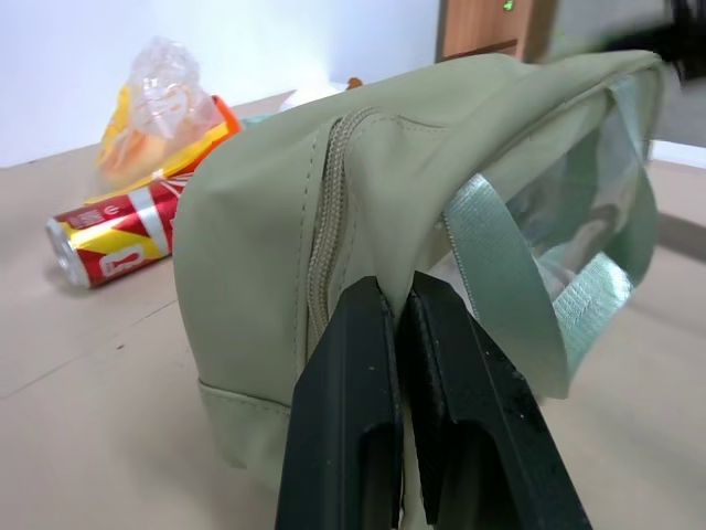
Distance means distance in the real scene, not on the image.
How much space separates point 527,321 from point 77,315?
28.5 cm

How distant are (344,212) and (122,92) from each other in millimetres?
355

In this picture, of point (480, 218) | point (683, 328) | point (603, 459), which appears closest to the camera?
point (480, 218)

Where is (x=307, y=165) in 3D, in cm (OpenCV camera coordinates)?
(-1.1, -2.4, 10.4)

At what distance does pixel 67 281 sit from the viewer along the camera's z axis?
0.312 metres

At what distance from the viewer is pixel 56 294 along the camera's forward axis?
0.300 meters

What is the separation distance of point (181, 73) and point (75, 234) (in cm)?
15.0

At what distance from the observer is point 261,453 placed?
0.146m

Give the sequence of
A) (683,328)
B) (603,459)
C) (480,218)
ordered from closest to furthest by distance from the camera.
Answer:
(480,218) → (603,459) → (683,328)

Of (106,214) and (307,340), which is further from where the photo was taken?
(106,214)

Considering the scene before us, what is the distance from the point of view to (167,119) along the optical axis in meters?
0.344

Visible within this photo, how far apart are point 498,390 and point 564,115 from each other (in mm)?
98

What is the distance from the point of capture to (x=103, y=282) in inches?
11.92

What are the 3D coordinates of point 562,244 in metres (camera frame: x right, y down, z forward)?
(0.086, -0.009, 0.177)

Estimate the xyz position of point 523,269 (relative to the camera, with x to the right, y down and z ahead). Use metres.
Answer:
(0.041, 0.001, 0.103)

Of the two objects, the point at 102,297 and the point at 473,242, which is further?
the point at 102,297

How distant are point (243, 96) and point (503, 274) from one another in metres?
0.697

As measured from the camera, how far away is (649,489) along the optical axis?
0.194 m

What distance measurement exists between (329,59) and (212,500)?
0.801 m

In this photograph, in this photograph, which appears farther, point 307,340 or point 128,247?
point 128,247

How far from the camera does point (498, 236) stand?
0.101 m

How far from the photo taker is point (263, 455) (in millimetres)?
147

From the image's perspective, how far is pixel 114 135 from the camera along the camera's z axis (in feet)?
1.199
